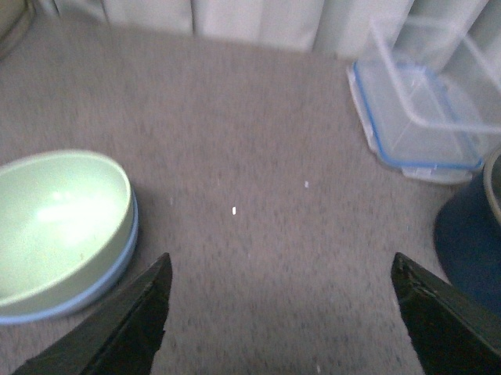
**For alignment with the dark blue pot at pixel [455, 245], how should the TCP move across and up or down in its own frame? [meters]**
0.176m to the right, then 0.113m down

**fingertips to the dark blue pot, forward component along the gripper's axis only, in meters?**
0.142m

